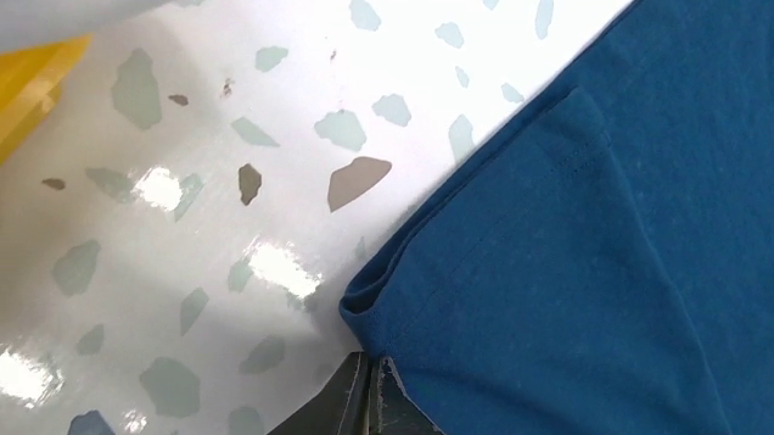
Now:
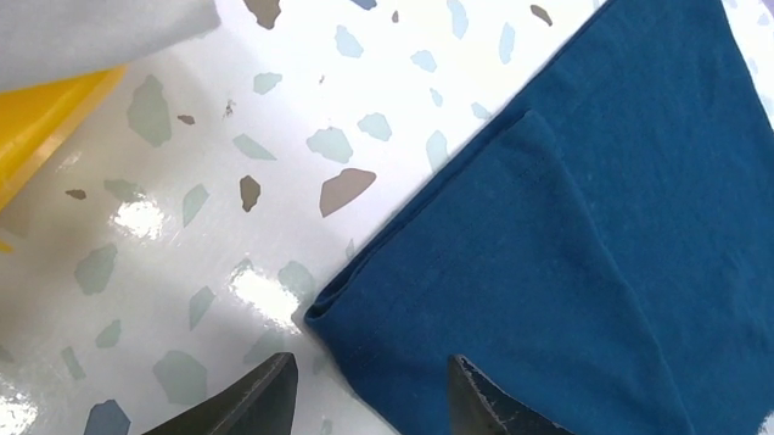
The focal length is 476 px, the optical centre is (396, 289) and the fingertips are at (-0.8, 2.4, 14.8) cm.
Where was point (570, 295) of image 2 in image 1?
[610, 296]
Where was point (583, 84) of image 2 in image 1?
[638, 59]
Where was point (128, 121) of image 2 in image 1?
[112, 100]
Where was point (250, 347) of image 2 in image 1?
[247, 355]
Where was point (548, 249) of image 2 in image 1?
[588, 244]
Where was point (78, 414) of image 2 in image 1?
[57, 427]
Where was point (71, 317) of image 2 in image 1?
[49, 321]
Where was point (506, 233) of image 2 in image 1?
[543, 226]
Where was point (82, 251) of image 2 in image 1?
[60, 248]
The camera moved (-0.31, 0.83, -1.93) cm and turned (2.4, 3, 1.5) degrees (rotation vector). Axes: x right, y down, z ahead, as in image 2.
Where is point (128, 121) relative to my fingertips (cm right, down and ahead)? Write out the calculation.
Match in image 1: (112, 100)
Lens distortion: small
Corrected for the turn = (112, 100) rotated by (-2.4, -3, -1.5) degrees = (77, 125)
Parallax in x = 77 - 128 = -51 px
Pixels from centre = 77 - 396 = -319 px
Depth = (focal length · move right - pixels from centre · move ahead) / parallax = (476 · (-0.31) - (-319) · (-1.93)) / (-51) = (-147.56 - 615.67) / (-51) = -763.23 / (-51) = 15.0 cm
Right of the camera ≈ -8.6 cm
Down from the camera ≈ -5.4 cm
From the fingertips = (right, down, depth) - fingertips = (-8.6, -5.4, 15.0) - (-0.8, 2.4, 14.8) = (-7.8, -7.8, 0.2) cm
Would the fingertips close on that exact spot? no
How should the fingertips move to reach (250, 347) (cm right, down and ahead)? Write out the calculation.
Match in image 1: (247, 355)
Lens distortion: small
Corrected for the turn = (247, 355) rotated by (-2.4, -3, -1.5) degrees = (220, 381)
Parallax in y = 381 - 347 = 34 px
Pixels from centre = 381 - 289 = 92 px
Depth = (focal length · move down - pixels from centre · move ahead) / parallax = (476 · 0.83 - 92 · (-1.93)) / 34 = (395.08 - (-177.56)) / 34 = 572.64 / 34 = 16.8 cm
Right of the camera = (x - centre x) · depth / focal length = (250 - 396) · 16.8 / 476 = -5.2 cm
Down from the camera = (y - centre y) · depth / focal length = (347 - 289) · 16.8 / 476 = 2.0 cm
From the fingertips = (right, down, depth) - fingertips = (-5.2, 2.0, 16.8) - (-0.8, 2.4, 14.8) = (-4.4, -0.4, 2.0) cm
Would the fingertips close on that exact spot? no
